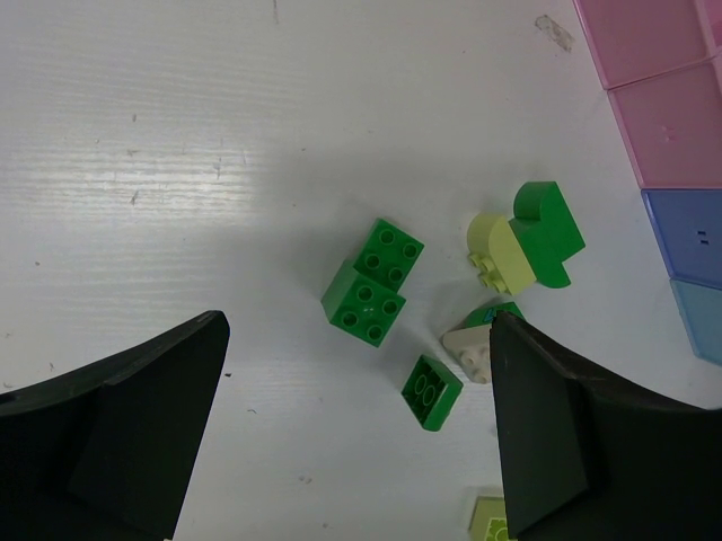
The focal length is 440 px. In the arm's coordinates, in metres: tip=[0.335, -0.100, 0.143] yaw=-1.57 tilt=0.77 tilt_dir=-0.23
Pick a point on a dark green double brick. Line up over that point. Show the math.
Dark green double brick: at (432, 389)
Going straight down, the gripper lands at: (308, 272)
Offset right in the image ≈ 0.073 m
Offset up in the image ≈ -0.072 m
Image right, in the arm's axes = (cos(yaw), sin(yaw)) = (cos(-1.57), sin(-1.57)) = (0.001, -1.000)
Image up, in the arm's axes = (-sin(yaw), cos(yaw)) = (1.000, 0.001)
Move = offset right · image right + offset up · image up = 0.073 · (0.001, -1.000) + (-0.072) · (1.000, 0.001) = (-0.072, -0.073) m
Target = tip + move = (0.335, -0.100) + (-0.072, -0.073) = (0.263, -0.173) m
Length of the move = √((-0.072)² + (-0.073)²) = 0.103 m
Lined up before the move (within 0.02 m)? 0.103 ≥ 0.02, so no
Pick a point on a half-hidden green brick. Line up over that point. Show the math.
Half-hidden green brick: at (364, 309)
Going straight down, the gripper lands at: (308, 272)
Offset right in the image ≈ 0.025 m
Offset up in the image ≈ -0.014 m
Image right, in the arm's axes = (cos(yaw), sin(yaw)) = (cos(-1.57), sin(-1.57)) = (0.001, -1.000)
Image up, in the arm's axes = (-sin(yaw), cos(yaw)) = (1.000, 0.001)
Move = offset right · image right + offset up · image up = 0.025 · (0.001, -1.000) + (-0.014) · (1.000, 0.001) = (-0.014, -0.025) m
Target = tip + move = (0.335, -0.100) + (-0.014, -0.025) = (0.321, -0.125) m
Length of the move = √((-0.014)² + (-0.025)²) = 0.029 m
Lined up before the move (within 0.02 m)? 0.029 ≥ 0.02, so no
